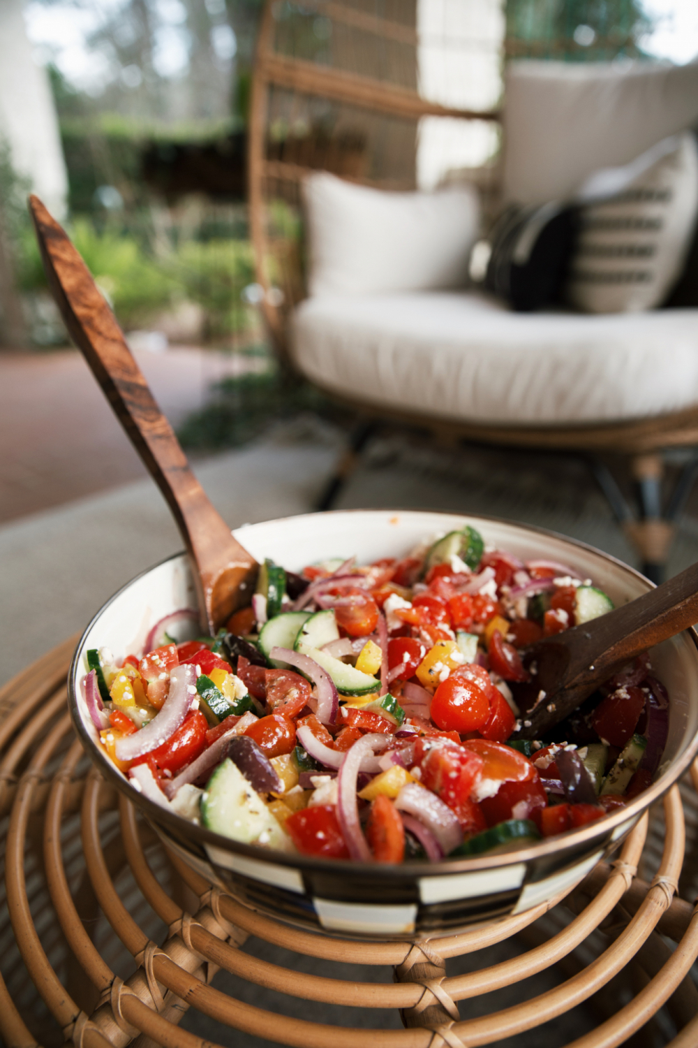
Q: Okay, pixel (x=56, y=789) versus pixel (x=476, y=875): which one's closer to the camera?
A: Pixel (x=476, y=875).
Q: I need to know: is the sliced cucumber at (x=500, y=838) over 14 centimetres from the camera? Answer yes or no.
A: Yes.
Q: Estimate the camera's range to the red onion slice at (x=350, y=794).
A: 37.6 centimetres.
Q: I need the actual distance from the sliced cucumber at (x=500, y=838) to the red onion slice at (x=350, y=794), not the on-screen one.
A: 7.2 centimetres.
